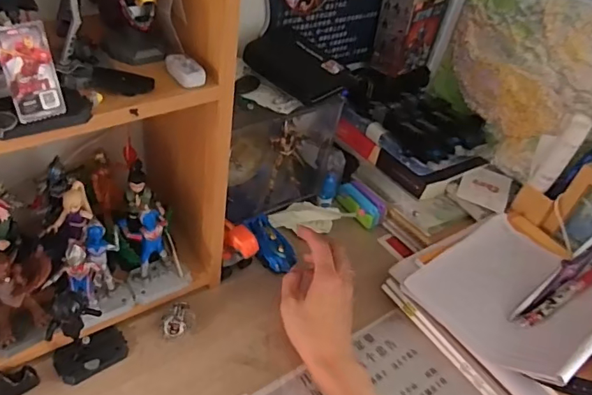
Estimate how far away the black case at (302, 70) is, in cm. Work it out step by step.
Opposite edges: (256, 38), (333, 95)
Physical size ~ 11.1 cm
Apparent size = sqrt((333 - 256)**2 + (95 - 38)**2) = 96 px
Focal length ~ 490 px
Distance = focal length * physical size / apparent size = 490 * 11.1 / 96 = 56.7 cm
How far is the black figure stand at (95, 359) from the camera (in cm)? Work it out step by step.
Opposite edges: (56, 373), (125, 336)
Physical size ~ 7.6 cm
Apparent size = sqrt((125 - 56)**2 + (373 - 336)**2) = 78 px
Distance = focal length * physical size / apparent size = 490 * 7.6 / 78 = 47.7 cm
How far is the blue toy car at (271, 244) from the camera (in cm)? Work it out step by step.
Opposite edges: (247, 220), (290, 270)
Physical size ~ 8.0 cm
Apparent size = sqrt((290 - 247)**2 + (270 - 220)**2) = 66 px
Distance = focal length * physical size / apparent size = 490 * 8.0 / 66 = 59.4 cm
